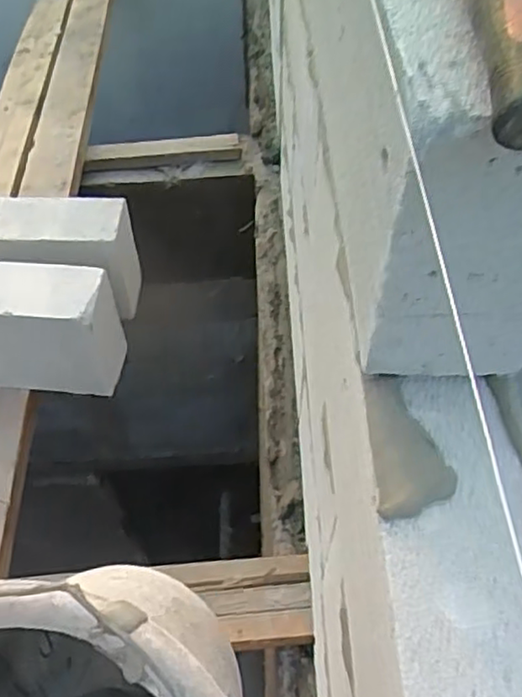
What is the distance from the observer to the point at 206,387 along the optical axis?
2147mm

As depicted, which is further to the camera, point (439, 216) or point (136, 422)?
point (136, 422)

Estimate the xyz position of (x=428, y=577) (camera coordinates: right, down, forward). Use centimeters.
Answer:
(8.8, 12.1, 37.1)

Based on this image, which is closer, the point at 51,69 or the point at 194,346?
the point at 51,69

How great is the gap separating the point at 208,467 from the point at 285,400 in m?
1.622

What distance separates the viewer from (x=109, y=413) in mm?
2239

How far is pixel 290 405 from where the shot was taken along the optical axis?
1.133 metres

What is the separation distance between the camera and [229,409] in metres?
2.213

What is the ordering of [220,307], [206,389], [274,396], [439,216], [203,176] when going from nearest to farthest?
[439,216], [274,396], [203,176], [220,307], [206,389]

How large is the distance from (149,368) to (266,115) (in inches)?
35.77

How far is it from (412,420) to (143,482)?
2.387 m

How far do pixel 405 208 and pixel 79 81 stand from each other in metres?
1.475

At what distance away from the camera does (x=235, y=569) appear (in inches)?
37.30

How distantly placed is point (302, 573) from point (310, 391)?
0.816 ft

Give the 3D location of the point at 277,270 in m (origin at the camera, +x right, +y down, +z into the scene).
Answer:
(0.032, -0.154, 1.298)

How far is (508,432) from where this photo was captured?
0.413 m

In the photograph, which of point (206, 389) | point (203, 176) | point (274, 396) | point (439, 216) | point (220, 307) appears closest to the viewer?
point (439, 216)

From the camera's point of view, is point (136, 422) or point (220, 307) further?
point (136, 422)

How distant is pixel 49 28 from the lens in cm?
173.4

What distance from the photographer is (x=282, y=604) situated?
91.4cm

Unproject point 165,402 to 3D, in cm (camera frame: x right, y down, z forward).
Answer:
(-32.1, 17.8, 221.6)

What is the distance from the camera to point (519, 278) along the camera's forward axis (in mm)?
351

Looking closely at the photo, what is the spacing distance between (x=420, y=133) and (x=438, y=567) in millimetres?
229
